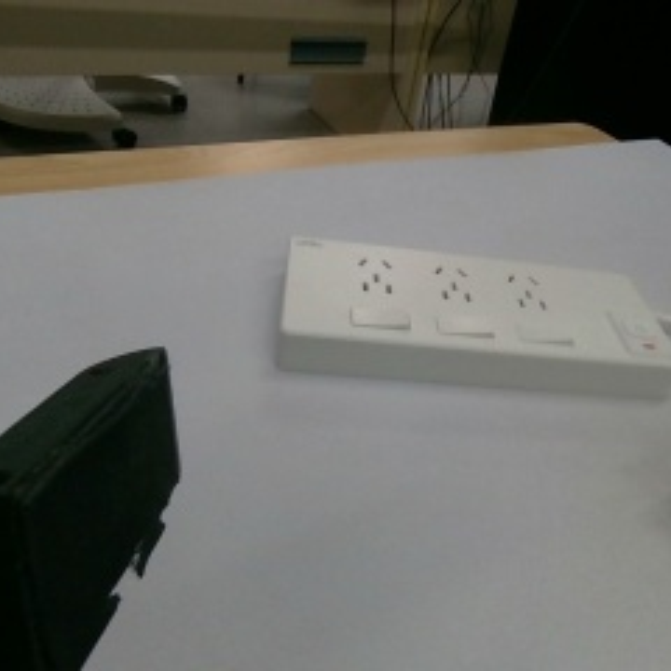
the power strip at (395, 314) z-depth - 12.1 inches
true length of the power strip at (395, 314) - 8.2 inches
